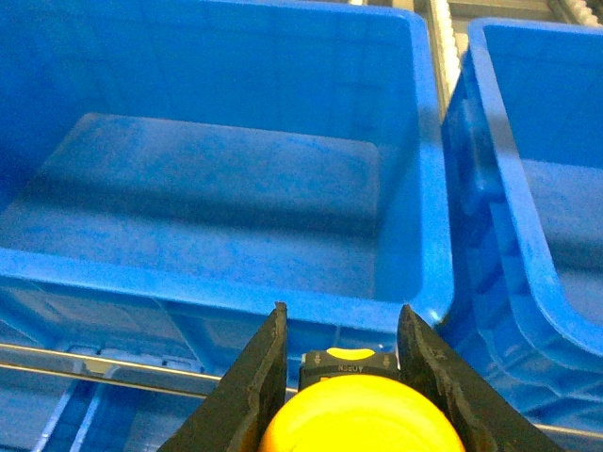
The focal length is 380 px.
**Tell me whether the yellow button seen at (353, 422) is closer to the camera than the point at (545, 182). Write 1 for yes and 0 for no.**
1

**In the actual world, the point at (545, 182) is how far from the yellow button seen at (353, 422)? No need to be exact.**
It comes to 500 millimetres.

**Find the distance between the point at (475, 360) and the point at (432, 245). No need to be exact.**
~107 millimetres

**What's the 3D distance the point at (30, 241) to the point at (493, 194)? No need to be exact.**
Close to 440 millimetres.

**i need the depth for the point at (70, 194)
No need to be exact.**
Its depth is about 434 millimetres.

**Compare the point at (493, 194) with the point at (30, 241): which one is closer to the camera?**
Closer: the point at (493, 194)

